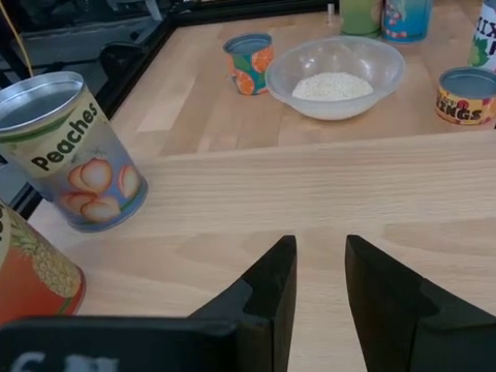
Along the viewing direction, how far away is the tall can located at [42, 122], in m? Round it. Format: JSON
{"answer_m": 0.19}
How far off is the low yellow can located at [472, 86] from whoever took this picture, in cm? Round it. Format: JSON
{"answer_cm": 35}
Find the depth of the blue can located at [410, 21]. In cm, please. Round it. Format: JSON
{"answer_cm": 48}
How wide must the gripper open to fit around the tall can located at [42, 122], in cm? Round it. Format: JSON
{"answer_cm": 7}
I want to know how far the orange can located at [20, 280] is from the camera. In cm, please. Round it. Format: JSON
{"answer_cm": 18}
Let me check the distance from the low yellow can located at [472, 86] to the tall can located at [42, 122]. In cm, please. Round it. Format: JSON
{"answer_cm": 38}
